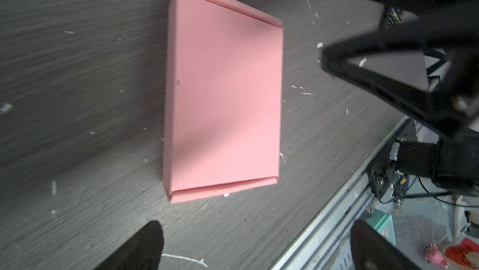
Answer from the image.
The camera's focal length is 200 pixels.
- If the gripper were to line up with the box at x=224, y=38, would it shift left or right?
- Left
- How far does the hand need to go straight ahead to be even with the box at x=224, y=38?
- 4.5 in
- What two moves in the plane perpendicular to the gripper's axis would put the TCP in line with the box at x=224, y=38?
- 0.9 in to the left; 2.8 in up
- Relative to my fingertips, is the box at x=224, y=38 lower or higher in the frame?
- Higher
